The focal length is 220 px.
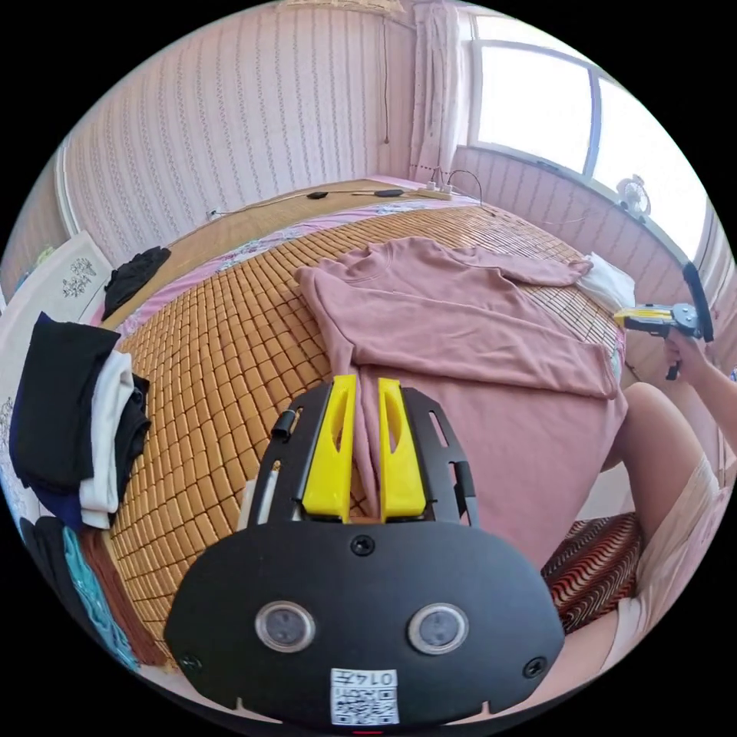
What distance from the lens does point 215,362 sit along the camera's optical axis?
34.5 centimetres

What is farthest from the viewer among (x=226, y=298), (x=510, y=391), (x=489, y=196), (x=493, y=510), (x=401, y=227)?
(x=489, y=196)

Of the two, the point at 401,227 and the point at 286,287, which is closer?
the point at 286,287

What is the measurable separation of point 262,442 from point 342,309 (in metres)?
0.249

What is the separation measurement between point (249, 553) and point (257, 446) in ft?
0.853

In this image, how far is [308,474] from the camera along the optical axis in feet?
0.227

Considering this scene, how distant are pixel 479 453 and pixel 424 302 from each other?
0.901ft

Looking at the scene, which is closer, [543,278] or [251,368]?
[251,368]

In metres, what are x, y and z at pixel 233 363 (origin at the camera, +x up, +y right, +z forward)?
(0.022, -0.249, 0.343)

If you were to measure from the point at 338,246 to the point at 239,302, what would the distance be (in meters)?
0.335

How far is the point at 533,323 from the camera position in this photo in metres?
0.357

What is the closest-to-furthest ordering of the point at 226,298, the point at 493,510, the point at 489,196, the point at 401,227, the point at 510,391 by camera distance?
the point at 493,510 < the point at 510,391 < the point at 226,298 < the point at 401,227 < the point at 489,196

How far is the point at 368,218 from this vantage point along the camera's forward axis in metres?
0.741

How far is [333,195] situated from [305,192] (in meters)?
0.358

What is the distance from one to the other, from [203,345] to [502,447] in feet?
1.873

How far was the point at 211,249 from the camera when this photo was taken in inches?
28.21

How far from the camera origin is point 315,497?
6.3 cm

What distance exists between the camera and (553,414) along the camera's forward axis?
10.58 inches

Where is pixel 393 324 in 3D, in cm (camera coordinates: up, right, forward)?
(8.6, 3.5, 35.8)

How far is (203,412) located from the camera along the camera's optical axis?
0.291 metres

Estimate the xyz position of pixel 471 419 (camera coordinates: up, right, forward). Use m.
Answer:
(-0.058, 0.131, 0.266)

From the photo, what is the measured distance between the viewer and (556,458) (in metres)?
0.236

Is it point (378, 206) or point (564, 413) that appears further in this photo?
point (378, 206)
